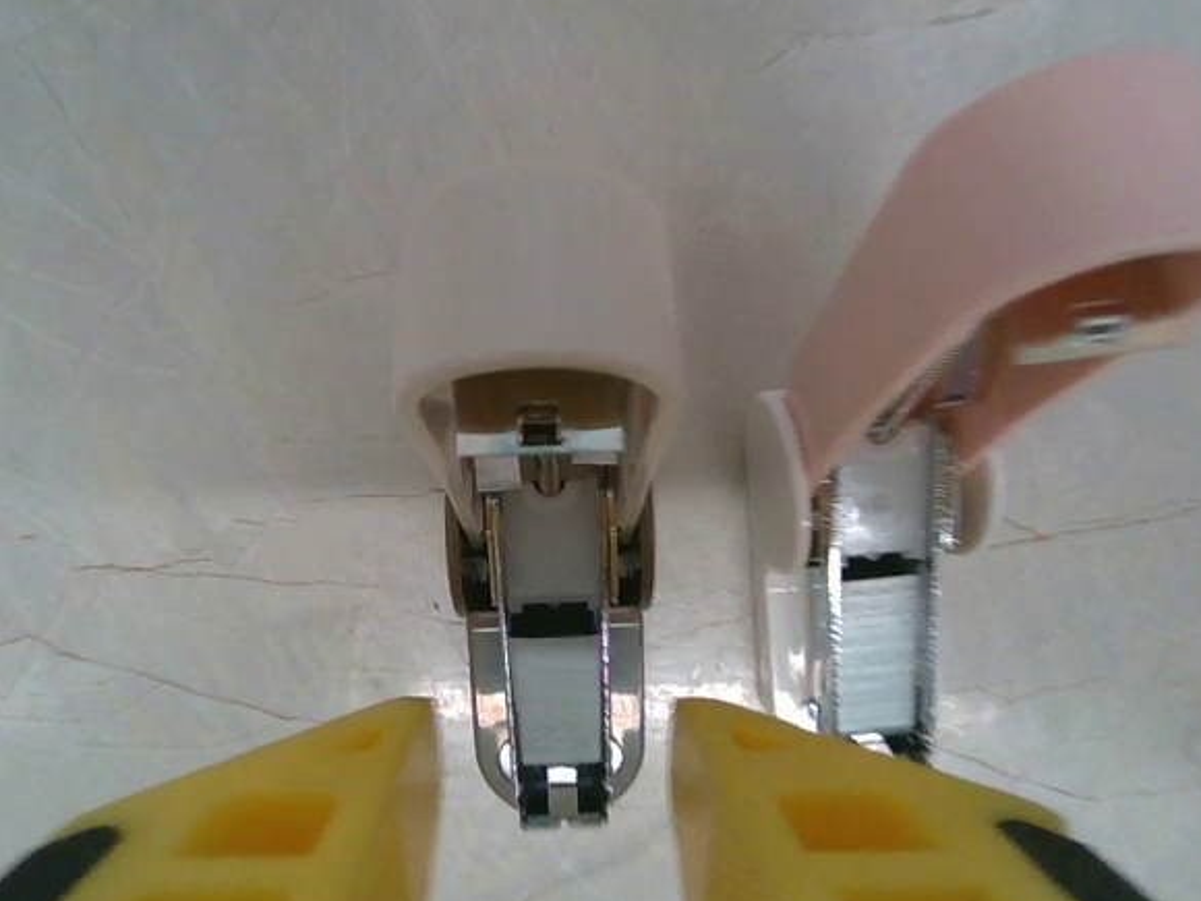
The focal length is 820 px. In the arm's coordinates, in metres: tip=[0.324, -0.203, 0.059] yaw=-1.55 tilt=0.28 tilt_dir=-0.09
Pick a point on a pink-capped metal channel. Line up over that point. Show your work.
Pink-capped metal channel: pixel (547, 597)
Going straight down, the gripper lands at: (550, 661)
Error right in the picture ≈ 0.000 m
Error up in the picture ≈ 0.009 m
Picture right, in the arm's axes = (cos(yaw), sin(yaw)) = (cos(-1.55), sin(-1.55)) = (0.021, -1.000)
Picture up, in the arm's axes = (-sin(yaw), cos(yaw)) = (1.000, 0.021)
Move = error right · picture right + error up · picture up = 0.000 · (0.021, -1.000) + 0.009 · (1.000, 0.021) = (0.009, 0.000) m
New position = tip + move = (0.324, -0.203) + (0.009, 0.000) = (0.333, -0.203) m
Length of the move = √(0.009² + 0.000²) = 0.009 m
Lined up before the move (within 0.02 m)? 0.009 < 0.02, so yes
